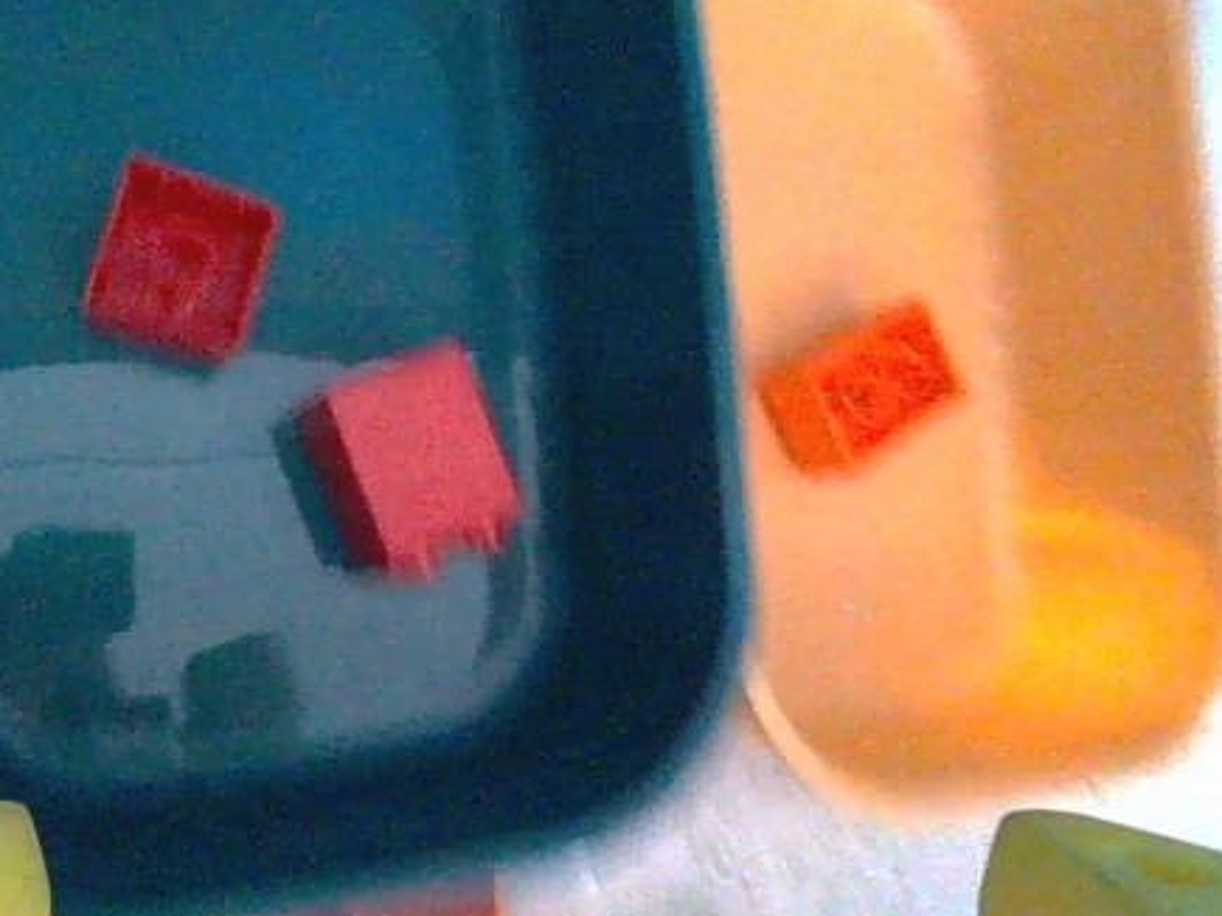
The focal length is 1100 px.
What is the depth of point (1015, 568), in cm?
33.0
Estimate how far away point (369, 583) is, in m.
0.25
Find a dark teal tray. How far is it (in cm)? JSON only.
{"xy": [397, 12], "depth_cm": 26.5}
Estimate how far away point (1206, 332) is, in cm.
28.7
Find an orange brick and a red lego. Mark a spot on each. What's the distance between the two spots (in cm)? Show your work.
Orange brick: pixel (841, 400), depth ≈ 28.4 cm
Red lego: pixel (186, 240), depth ≈ 24.6 cm
Difference in the image plane ≈ 16.3 cm
Depth difference = 28.4 - 24.6 = 3.8 cm
Straight-line distance = √(difference in the image plane² + depth difference²) = √(16.3² + 3.8²) = 16.7 cm
